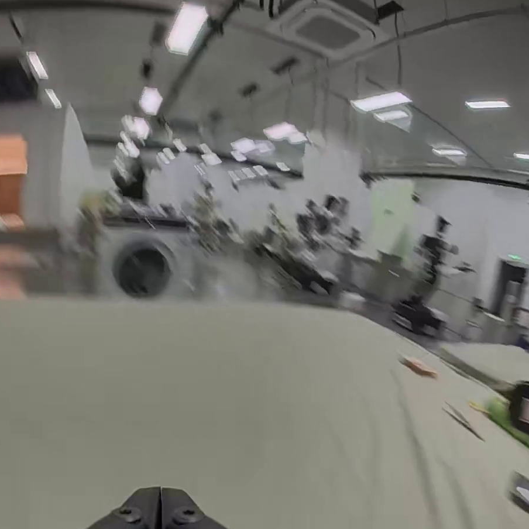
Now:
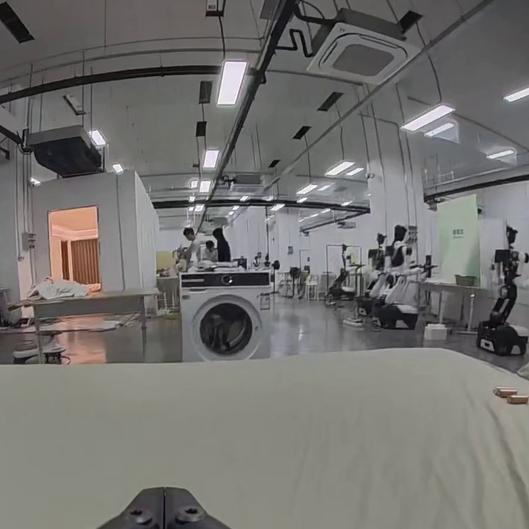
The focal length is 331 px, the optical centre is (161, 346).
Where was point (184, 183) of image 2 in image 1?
[118, 120]
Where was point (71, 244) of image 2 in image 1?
out of view
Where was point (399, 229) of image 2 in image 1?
[331, 199]
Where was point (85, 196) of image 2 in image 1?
[15, 125]
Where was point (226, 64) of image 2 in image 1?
[184, 8]
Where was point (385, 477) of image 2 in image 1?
[275, 420]
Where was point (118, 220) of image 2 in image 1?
[46, 153]
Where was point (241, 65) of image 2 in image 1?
[202, 14]
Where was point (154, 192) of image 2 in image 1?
[86, 127]
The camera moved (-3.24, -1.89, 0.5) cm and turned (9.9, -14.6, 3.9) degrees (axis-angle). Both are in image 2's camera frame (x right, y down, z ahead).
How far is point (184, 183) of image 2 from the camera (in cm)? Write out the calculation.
Match in image 1: (118, 120)
Lens distortion: too large to triangulate
Estimated depth ≈ 826.3 cm
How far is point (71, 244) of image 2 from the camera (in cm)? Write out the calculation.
Match in image 1: out of view, so can't triangulate
Estimated depth ≈ 716.5 cm
